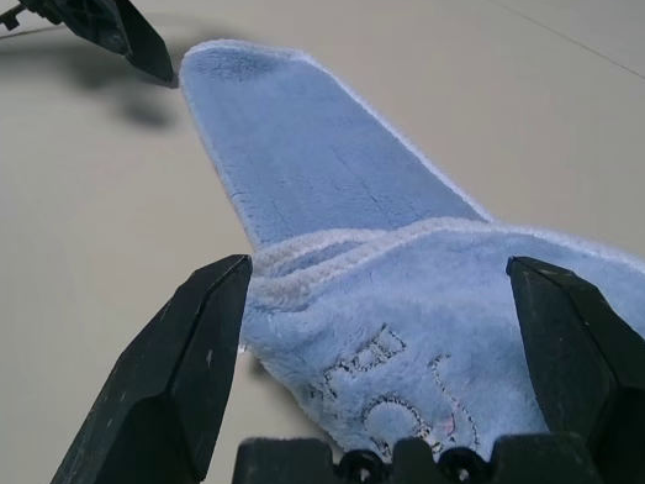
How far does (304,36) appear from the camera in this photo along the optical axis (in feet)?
1.408

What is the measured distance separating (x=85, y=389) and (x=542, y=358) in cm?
15.5

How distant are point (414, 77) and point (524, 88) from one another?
0.299 ft

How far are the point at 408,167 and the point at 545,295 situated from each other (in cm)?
19.0

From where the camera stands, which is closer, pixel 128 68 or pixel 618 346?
pixel 618 346

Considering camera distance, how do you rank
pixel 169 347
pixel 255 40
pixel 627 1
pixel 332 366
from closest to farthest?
1. pixel 169 347
2. pixel 332 366
3. pixel 255 40
4. pixel 627 1

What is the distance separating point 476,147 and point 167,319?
0.272 meters

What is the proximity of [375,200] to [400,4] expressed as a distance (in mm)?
355

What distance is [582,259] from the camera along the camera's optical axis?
0.165 metres

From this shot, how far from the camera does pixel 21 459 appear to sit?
0.159 meters

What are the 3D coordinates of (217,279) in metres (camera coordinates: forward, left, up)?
(0.105, 0.022, -0.008)

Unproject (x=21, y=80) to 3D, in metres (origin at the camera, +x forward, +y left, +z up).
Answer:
(0.334, 0.209, 0.112)

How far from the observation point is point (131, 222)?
24.1cm

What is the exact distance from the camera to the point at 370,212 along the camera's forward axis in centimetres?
24.8

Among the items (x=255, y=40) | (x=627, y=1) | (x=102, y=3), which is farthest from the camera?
(x=627, y=1)

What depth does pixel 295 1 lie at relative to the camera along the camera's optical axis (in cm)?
49.6

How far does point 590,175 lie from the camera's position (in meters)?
0.305

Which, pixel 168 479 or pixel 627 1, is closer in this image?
pixel 168 479

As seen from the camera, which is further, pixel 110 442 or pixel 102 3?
pixel 102 3

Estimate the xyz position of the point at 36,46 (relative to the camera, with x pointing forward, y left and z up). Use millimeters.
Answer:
(375, 223, 153)

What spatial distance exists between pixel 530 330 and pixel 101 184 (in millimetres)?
231

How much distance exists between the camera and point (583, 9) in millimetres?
561

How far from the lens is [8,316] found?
19.7 centimetres
